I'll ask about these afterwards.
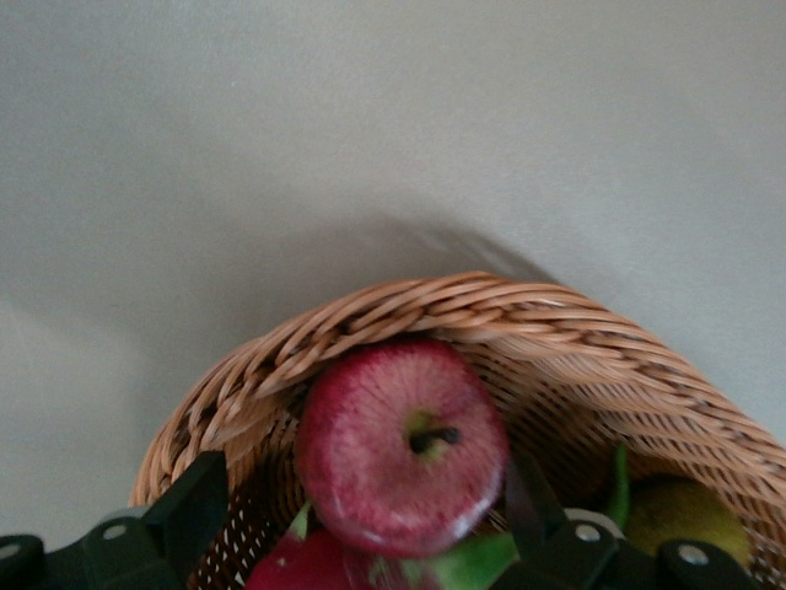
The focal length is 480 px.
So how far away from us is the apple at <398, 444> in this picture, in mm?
148

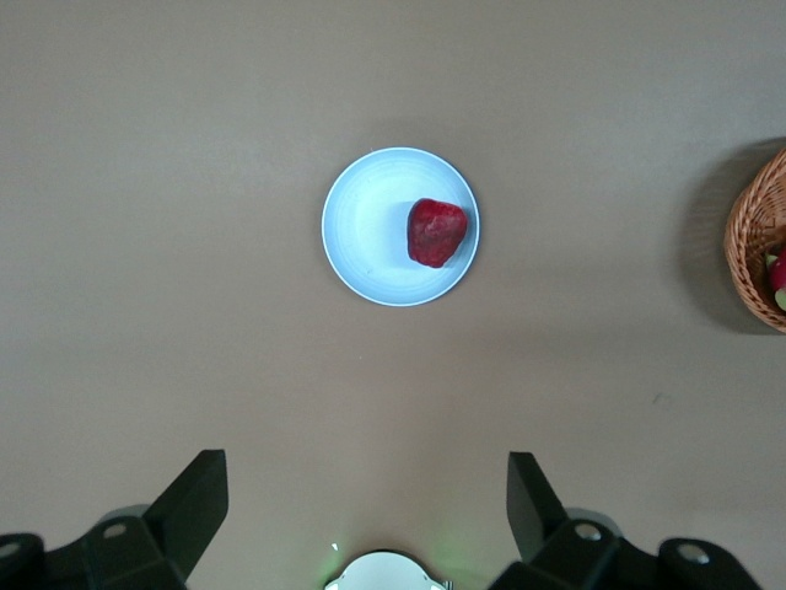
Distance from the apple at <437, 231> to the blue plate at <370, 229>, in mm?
99

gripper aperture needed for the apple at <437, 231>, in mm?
68

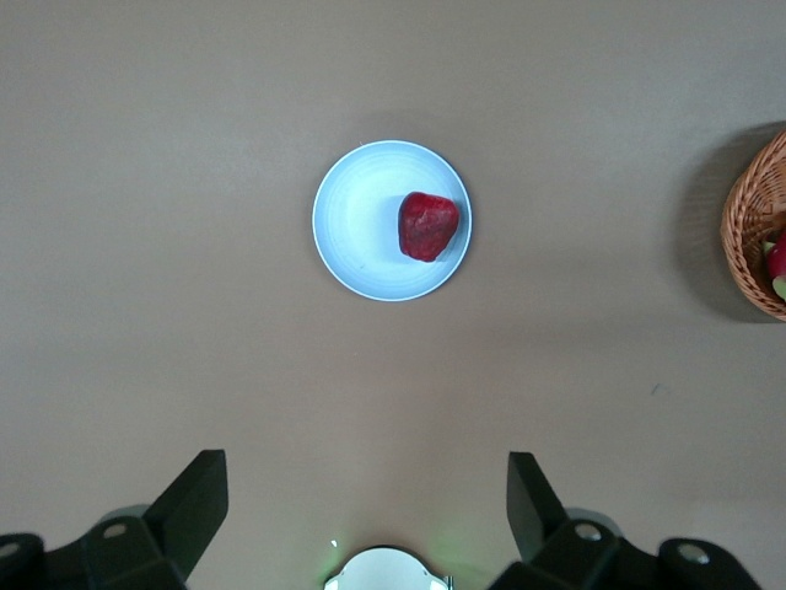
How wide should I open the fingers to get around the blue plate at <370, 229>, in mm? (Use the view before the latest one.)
203

